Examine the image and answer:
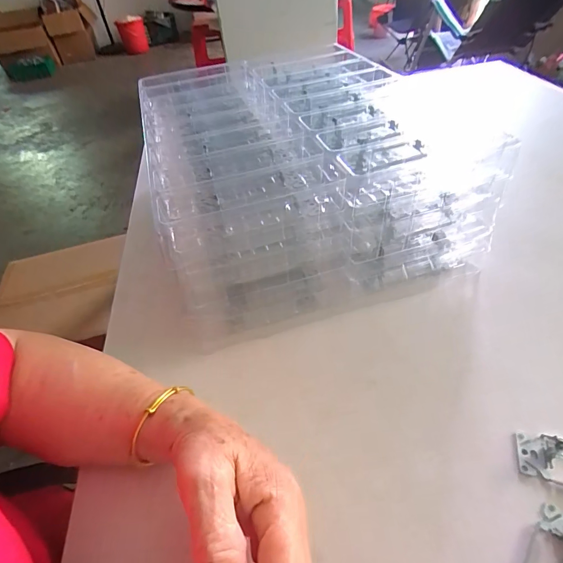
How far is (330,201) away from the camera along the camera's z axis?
0.340 metres

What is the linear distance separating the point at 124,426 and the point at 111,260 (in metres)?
0.761

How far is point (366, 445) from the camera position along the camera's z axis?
298 mm

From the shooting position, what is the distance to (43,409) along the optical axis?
0.955 ft

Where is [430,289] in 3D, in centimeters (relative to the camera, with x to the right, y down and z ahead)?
(17.1, 0.9, 40.7)

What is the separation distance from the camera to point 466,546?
244 mm

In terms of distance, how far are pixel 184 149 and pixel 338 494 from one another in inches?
16.24

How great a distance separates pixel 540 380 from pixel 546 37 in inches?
91.94

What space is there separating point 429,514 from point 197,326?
0.875 ft

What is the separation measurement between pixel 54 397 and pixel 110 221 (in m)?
1.726

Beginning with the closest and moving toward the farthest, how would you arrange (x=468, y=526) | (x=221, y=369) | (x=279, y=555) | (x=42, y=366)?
(x=279, y=555), (x=468, y=526), (x=42, y=366), (x=221, y=369)

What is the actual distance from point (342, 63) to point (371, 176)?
27.9cm

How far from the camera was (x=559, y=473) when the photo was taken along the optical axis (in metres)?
0.265

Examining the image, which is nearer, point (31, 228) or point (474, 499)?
point (474, 499)

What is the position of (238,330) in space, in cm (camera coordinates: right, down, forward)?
(-4.6, 5.3, 38.5)

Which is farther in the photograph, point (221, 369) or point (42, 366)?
point (221, 369)

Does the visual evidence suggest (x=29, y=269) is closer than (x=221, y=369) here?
No

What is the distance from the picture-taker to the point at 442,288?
40.9cm

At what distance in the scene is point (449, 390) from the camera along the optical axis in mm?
325

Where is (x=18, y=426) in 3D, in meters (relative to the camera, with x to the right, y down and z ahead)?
(-0.222, 0.122, 0.300)

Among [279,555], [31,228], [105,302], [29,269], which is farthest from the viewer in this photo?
[31,228]

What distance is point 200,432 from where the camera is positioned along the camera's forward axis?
229 mm

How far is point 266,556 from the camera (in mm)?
174
